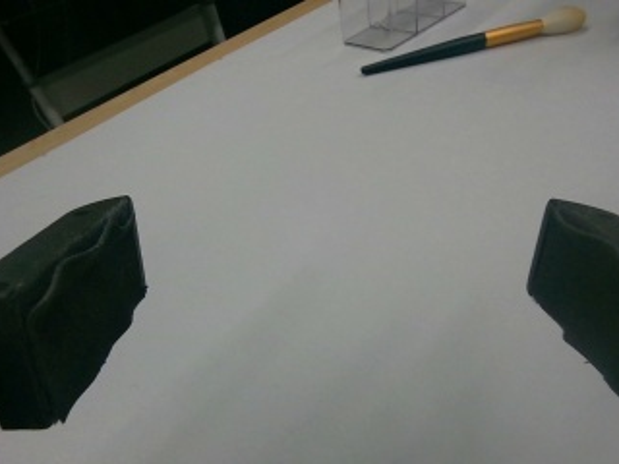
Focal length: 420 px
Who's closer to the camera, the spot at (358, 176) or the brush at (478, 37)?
The spot at (358, 176), I think.

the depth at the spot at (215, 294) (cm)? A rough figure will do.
Roughly 21 cm from the viewpoint.

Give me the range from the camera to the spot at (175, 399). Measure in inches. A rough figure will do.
Somewhere near 7 in.

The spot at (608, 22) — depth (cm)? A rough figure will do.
The spot at (608, 22) sits about 35 cm away.

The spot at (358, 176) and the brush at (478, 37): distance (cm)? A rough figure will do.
Roughly 19 cm in a straight line.

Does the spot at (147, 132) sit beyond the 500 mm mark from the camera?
No.

